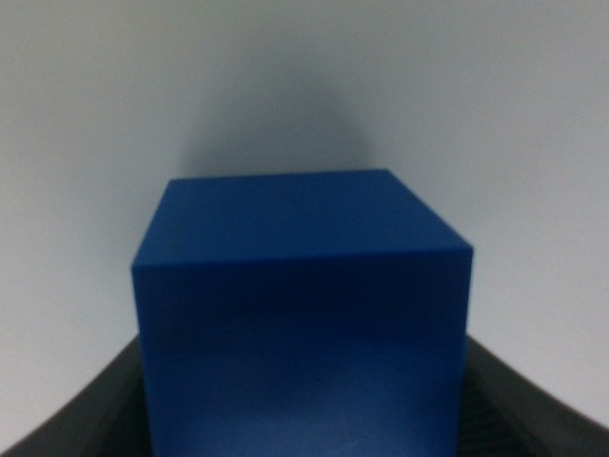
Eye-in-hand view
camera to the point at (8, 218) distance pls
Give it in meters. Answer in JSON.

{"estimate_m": 0.163}

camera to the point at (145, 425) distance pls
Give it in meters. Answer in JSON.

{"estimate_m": 0.095}

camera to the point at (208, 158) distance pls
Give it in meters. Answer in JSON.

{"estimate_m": 0.161}

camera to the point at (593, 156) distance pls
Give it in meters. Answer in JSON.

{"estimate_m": 0.174}

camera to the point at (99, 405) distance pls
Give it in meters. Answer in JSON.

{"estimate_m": 0.085}

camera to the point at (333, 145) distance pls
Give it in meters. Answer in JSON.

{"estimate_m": 0.164}

